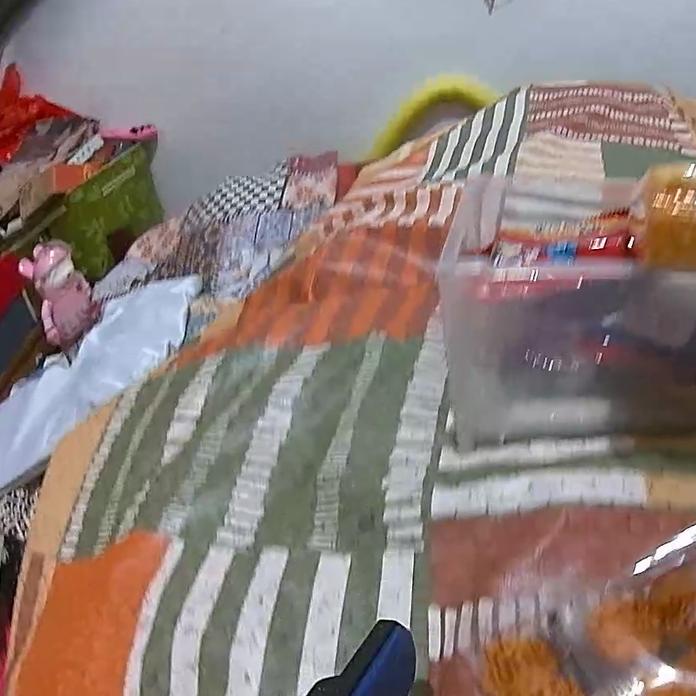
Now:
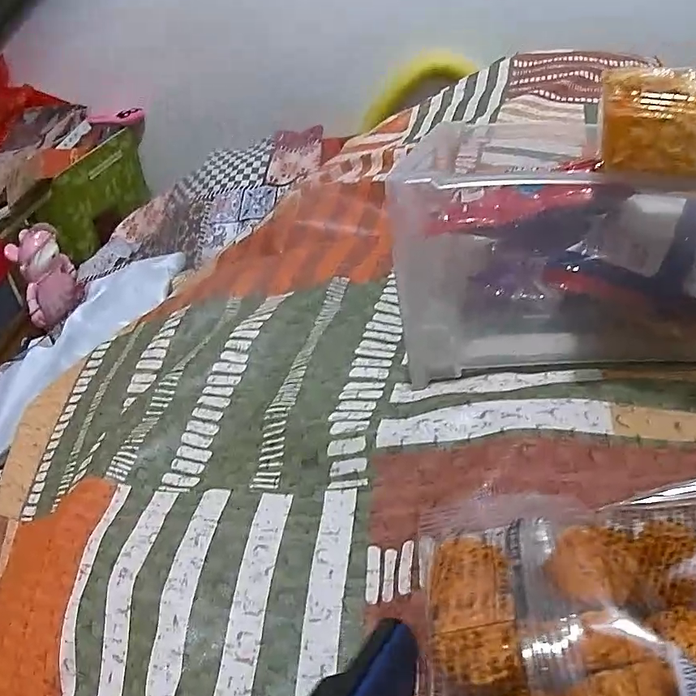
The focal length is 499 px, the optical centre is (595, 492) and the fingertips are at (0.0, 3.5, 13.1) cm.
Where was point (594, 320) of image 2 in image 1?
[626, 387]
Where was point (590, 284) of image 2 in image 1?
[624, 356]
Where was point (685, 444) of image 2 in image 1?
out of view
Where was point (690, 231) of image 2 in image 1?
out of view
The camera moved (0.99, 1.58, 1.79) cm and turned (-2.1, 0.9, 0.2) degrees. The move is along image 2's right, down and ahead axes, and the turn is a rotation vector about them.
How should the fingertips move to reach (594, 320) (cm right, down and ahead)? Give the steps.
Match in image 1: (626, 387)
Lens distortion: too large to triangulate
Depth ≈ 17.0 cm
Right of the camera ≈ 0.0 cm
Down from the camera ≈ -6.1 cm
Offset = (right, down, depth) − fingertips = (0.0, -6.1, 17.0) − (0.0, 3.5, 13.1) = (0.0, -9.6, 3.9) cm
Would the fingertips close on that exact spot? no
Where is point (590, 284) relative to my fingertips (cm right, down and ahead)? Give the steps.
Match in image 1: (624, 356)
Lens distortion: too large to triangulate
Depth ≈ 15.7 cm
Right of the camera ≈ -0.1 cm
Down from the camera ≈ -7.0 cm
Offset = (right, down, depth) − fingertips = (-0.1, -7.0, 15.7) − (0.0, 3.5, 13.1) = (-0.1, -10.5, 2.6) cm
Would the fingertips close on that exact spot? no
